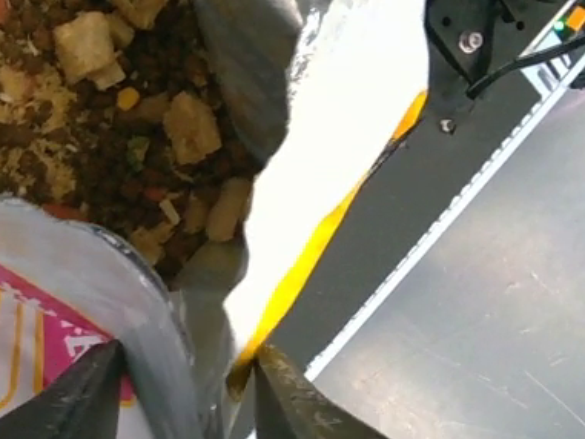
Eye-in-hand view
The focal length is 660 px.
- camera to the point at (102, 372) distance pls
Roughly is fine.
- It's about 12 cm away.
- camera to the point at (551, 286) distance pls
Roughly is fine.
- It's about 52 cm away.
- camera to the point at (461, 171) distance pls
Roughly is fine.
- It's about 47 cm away.
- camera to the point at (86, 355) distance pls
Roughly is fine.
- It's about 13 cm away.
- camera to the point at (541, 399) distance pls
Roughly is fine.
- It's about 53 cm away.
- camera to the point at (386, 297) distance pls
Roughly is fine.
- It's about 46 cm away.
